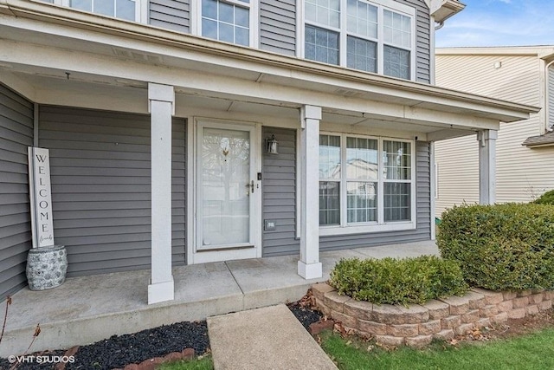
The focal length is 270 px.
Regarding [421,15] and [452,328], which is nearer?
[452,328]

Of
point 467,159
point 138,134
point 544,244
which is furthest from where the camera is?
point 467,159

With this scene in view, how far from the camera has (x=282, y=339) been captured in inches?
95.1

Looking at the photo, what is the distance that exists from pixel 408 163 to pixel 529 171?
5.28 m

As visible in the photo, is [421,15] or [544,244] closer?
[544,244]

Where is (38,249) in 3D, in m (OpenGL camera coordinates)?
(-2.70, -0.74, -3.06)

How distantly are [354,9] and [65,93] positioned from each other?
15.8 ft

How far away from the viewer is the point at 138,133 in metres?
3.76

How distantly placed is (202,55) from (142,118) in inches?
64.2

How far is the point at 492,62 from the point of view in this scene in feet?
30.8

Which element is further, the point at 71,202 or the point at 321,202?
the point at 321,202

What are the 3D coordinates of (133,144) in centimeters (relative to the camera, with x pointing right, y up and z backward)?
(-198, 56, -373)

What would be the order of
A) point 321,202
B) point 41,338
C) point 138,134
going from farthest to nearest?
1. point 321,202
2. point 138,134
3. point 41,338

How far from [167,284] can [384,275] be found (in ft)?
7.29

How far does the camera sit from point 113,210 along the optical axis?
3.63m

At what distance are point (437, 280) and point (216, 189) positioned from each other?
309cm

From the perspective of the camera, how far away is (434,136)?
5535 mm

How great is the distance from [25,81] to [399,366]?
4676 millimetres

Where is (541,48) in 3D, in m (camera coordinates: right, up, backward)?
(7.87, 4.05, -8.05)

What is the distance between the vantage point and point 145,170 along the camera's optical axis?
149 inches

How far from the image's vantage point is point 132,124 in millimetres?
3729

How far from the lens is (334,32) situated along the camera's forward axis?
4789 mm

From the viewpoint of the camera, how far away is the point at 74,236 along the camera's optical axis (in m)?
3.46
